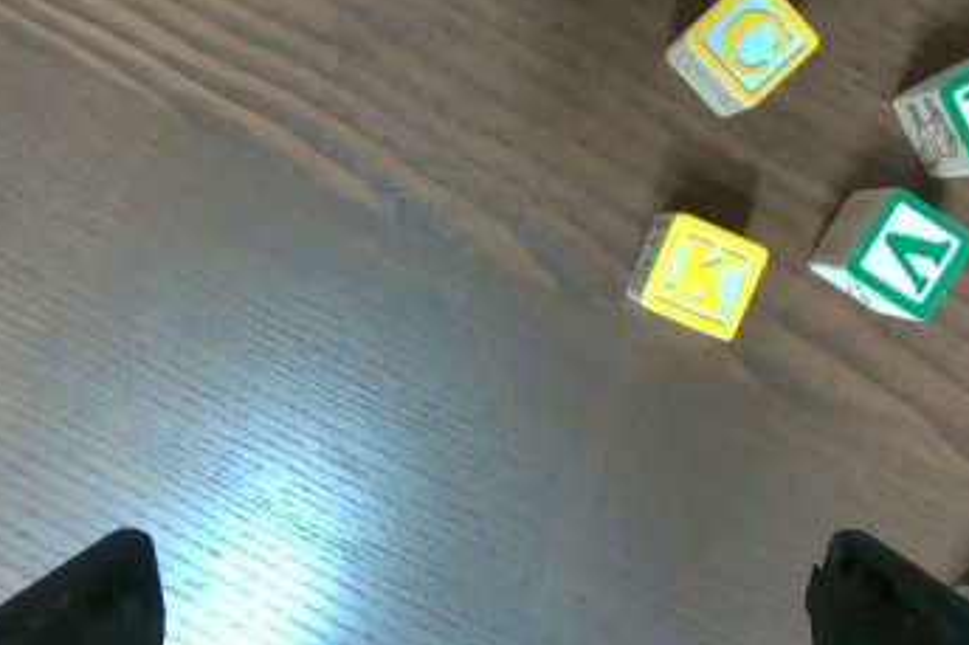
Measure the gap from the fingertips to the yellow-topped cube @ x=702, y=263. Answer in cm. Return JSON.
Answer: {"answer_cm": 19.1}
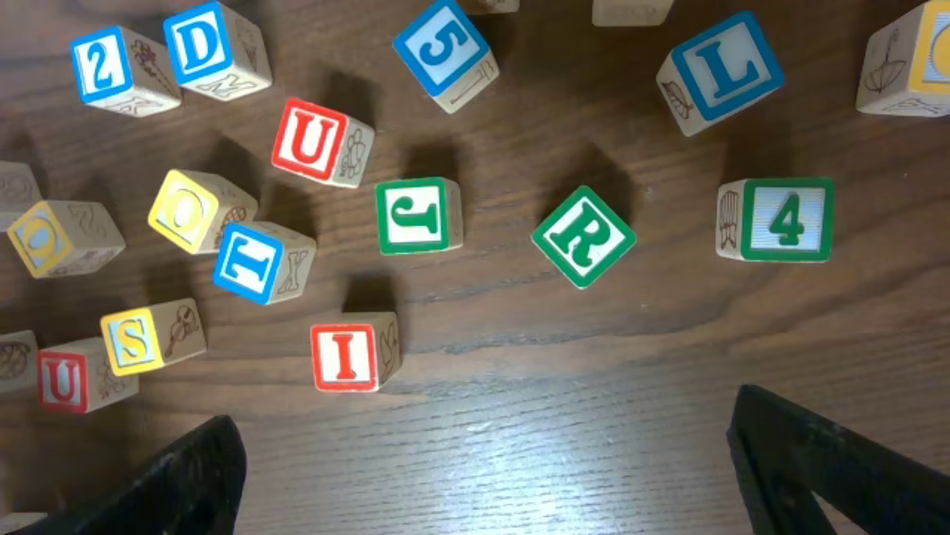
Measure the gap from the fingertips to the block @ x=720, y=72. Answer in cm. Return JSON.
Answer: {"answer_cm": 15.9}
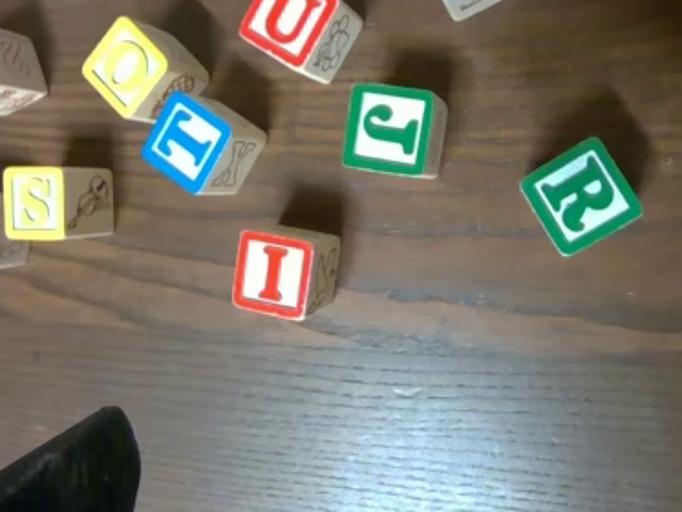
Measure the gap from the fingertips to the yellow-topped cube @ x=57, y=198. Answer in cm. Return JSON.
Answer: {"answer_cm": 20.8}
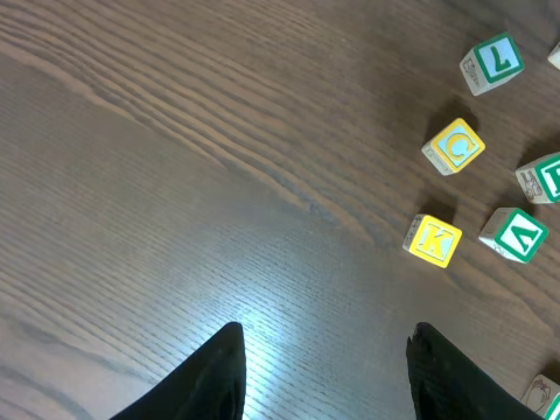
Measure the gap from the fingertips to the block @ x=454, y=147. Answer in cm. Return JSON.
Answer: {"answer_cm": 21.7}
